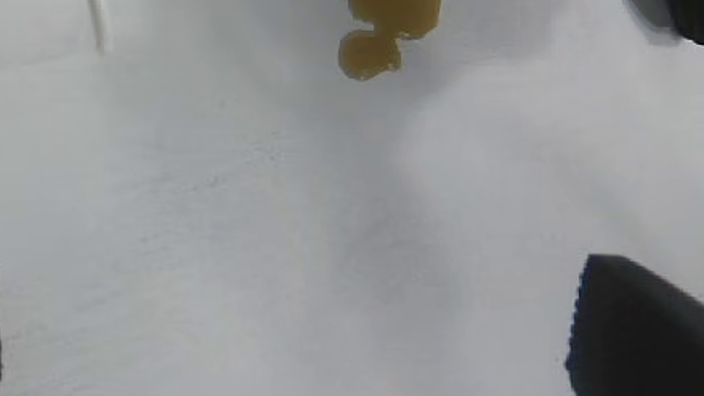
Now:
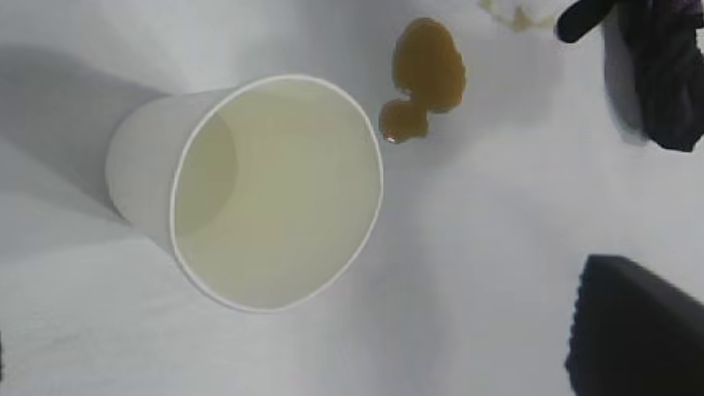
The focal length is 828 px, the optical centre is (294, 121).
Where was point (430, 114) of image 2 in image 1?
[401, 42]
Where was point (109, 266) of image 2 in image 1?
[26, 263]
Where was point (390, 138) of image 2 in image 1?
[354, 76]
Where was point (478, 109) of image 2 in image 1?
[461, 29]
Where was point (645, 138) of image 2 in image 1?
[676, 35]
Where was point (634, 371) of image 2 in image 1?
on the gripper
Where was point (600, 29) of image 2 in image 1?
out of view
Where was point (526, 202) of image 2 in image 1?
[534, 128]
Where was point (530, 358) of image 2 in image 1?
[559, 301]
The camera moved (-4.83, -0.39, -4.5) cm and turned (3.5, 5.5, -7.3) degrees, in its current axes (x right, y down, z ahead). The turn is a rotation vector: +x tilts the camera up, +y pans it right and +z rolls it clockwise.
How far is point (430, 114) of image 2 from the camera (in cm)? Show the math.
In image 1: (401, 42)
Lens distortion: small
Without the rotation = (401, 42) rotated by (-3.5, -5.5, 7.3) degrees = (327, 102)
Parallax in x = 327 - 430 = -103 px
Pixels from centre = 327 - 294 = 33 px
Depth = (focal length × move right - pixels from centre × move ahead) / parallax = (828 × (-4.83) - 33 × (-4.5)) / (-103) = (-3999.24 - (-148.5)) / (-103) = -3850.74 / (-103) = 37.4 cm
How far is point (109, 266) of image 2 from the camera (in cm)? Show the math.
In image 1: (26, 263)
Lens distortion: small
Without the rotation = (26, 263) rotated by (-3.5, -5.5, 7.3) degrees = (-89, 280)
Parallax in x = -89 - 109 = -198 px
Pixels from centre = -89 - 294 = -383 px
Depth = (focal length × move right - pixels from centre × move ahead) / parallax = (828 × (-4.83) - (-383) × (-4.5)) / (-198) = (-3999.24 - 1723.5) / (-198) = -5722.74 / (-198) = 28.9 cm
